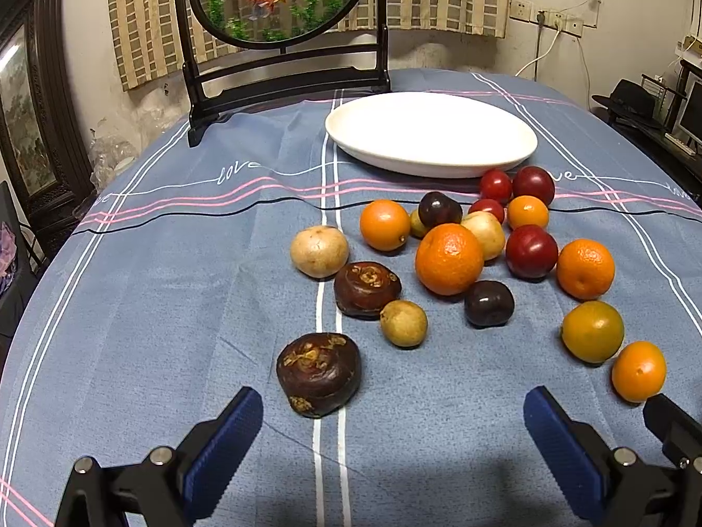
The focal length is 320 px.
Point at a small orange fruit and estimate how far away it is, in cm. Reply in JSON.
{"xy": [385, 220], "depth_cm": 22.2}
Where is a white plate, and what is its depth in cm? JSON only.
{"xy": [413, 133], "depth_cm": 37.2}
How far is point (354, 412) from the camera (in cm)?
16.1
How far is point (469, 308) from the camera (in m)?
0.19
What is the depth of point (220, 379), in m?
0.17
